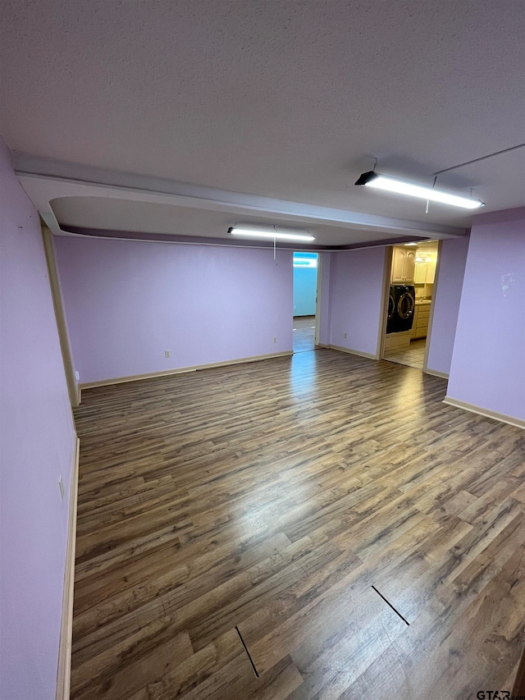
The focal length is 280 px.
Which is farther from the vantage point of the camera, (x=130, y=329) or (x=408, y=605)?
(x=130, y=329)

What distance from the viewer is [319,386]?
4555mm

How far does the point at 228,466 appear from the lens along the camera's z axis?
261cm

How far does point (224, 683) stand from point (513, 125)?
113 inches

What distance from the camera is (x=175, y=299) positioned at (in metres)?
5.05

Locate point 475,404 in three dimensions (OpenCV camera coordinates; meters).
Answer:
(2.75, 0.71, 3.62)

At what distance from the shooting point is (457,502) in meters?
2.16

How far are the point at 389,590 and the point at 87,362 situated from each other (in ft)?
15.6

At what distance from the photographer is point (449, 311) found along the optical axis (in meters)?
4.70

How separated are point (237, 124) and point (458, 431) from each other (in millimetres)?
3580

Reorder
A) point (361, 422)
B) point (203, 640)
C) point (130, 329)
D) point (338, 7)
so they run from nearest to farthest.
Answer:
1. point (338, 7)
2. point (203, 640)
3. point (361, 422)
4. point (130, 329)

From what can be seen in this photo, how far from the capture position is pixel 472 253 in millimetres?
3402

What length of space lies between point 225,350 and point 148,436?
111 inches

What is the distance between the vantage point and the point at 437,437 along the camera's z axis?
3043 millimetres

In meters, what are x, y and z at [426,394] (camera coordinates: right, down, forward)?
(2.46, 0.67, 4.23)

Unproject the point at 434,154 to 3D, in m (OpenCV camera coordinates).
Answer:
(1.04, -1.18, 1.69)

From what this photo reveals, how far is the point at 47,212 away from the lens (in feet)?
8.39

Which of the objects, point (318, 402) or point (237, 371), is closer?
point (318, 402)

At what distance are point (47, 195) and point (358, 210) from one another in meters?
2.89

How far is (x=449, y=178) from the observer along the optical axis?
2.10 metres

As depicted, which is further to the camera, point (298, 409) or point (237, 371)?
point (237, 371)

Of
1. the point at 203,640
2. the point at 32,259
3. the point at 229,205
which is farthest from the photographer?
the point at 229,205

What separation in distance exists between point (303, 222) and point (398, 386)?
2.93 meters
